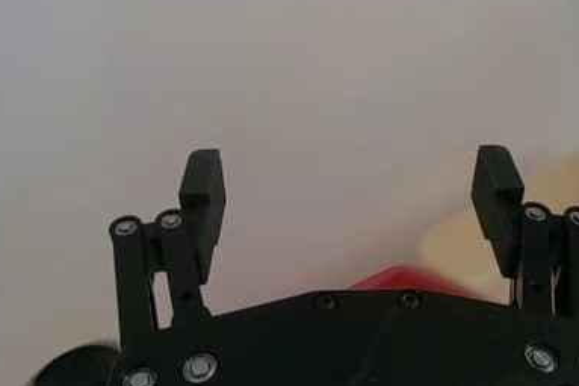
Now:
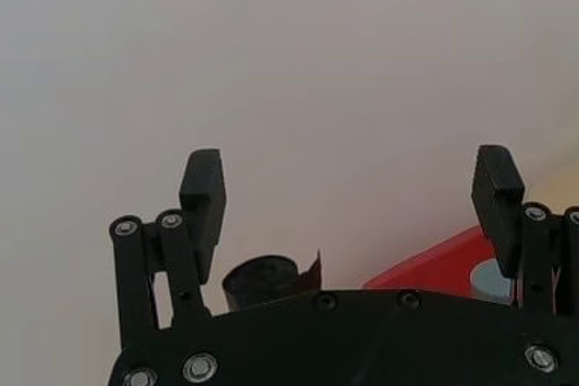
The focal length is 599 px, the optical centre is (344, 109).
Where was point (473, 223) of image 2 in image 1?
[360, 273]
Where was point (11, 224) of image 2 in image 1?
out of view
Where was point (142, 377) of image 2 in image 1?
on the gripper
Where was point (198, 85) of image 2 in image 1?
[30, 117]
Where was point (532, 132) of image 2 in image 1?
[425, 173]
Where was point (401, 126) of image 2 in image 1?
[282, 167]
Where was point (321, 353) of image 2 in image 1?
on the gripper
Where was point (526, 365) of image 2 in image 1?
on the gripper
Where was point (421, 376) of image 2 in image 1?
on the gripper
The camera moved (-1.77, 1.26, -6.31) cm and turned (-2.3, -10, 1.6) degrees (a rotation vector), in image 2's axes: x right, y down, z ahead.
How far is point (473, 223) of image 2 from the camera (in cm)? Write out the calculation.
Same point in image 1: (360, 273)
Lens distortion: small
Without the rotation = (360, 273) rotated by (2.3, 10, -1.6) degrees = (470, 248)
Shift in y = 248 - 223 = 25 px
Pixels from centre = 248 - 109 = 139 px
Depth = (focal length × move down - pixels from centre × move ahead) / shift = (599 × 1.26 - 139 × (-6.31)) / 25 = (754.74 - (-877.09)) / 25 = 1631.83 / 25 = 65.3 cm
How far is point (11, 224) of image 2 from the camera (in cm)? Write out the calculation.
Same point in image 1: out of view, so can't triangulate
Depth by eye ≈ 42.5 cm
